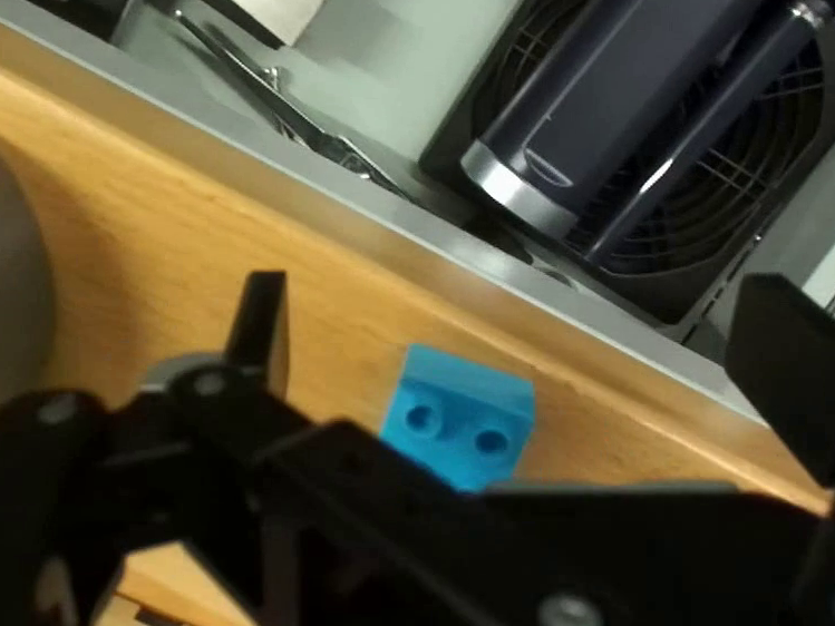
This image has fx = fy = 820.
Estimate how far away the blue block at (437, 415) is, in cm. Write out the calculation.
True span: about 3.4 cm
Edges: (390, 399), (525, 445)
Apparent span = sqrt((525 - 390)^2 + (445 - 399)^2) = 143 px
Depth = focal length * true span / apparent span = 820 * 3.4 / 143 = 19.5 cm
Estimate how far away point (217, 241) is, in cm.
20.5
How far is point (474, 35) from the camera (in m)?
0.33
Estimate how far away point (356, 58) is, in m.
0.34
